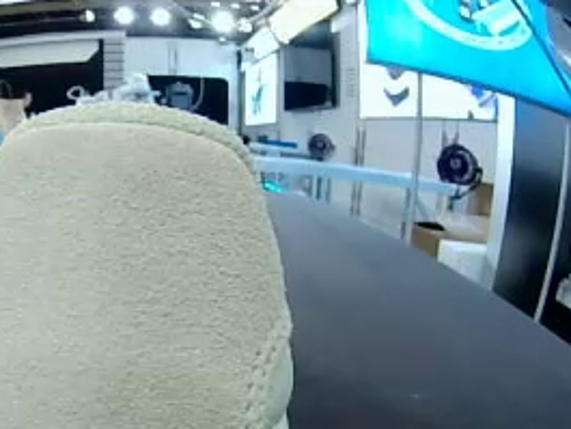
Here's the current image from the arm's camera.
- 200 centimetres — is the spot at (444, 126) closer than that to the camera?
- No
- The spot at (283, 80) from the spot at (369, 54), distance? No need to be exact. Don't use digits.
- Four hundred eighty-nine centimetres
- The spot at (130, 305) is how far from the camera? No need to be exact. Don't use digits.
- Six centimetres
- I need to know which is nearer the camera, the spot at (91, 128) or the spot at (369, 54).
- The spot at (91, 128)
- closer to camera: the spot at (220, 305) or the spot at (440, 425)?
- The spot at (220, 305)
